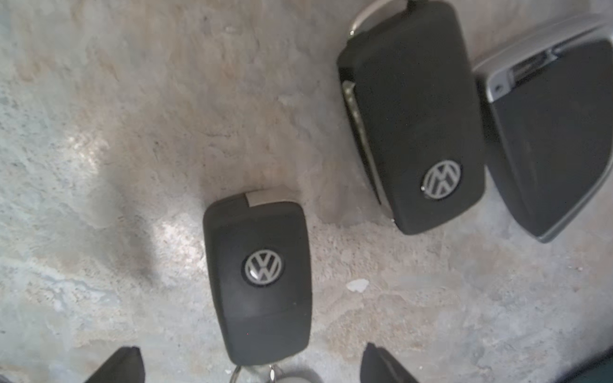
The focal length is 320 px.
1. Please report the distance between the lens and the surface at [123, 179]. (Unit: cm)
8.8 centimetres.
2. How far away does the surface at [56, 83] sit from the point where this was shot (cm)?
7.2 centimetres.
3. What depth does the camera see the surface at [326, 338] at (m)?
0.142 metres.
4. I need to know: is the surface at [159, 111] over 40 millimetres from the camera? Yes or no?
Yes.
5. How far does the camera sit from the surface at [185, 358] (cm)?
12.3 centimetres.
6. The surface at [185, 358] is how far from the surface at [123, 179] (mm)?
76 millimetres.
